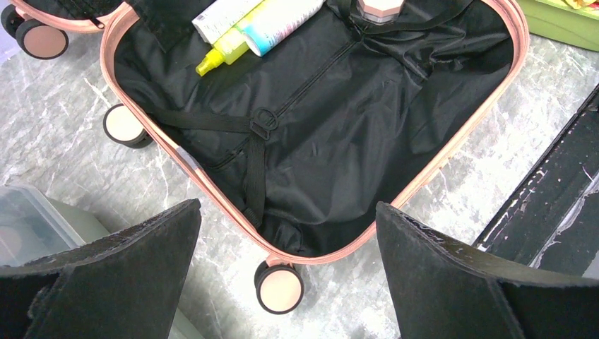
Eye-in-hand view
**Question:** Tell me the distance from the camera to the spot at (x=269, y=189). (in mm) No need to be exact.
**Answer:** roughly 399 mm

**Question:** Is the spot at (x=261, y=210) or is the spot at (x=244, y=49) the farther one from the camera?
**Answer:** the spot at (x=244, y=49)

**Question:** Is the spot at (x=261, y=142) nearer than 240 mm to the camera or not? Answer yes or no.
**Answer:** no

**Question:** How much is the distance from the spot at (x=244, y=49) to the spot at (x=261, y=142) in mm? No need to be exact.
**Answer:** roughly 147 mm

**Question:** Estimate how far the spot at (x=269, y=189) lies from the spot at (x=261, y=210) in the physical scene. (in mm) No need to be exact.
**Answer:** roughly 39 mm

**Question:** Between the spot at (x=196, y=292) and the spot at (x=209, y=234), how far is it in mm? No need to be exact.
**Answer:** roughly 75 mm

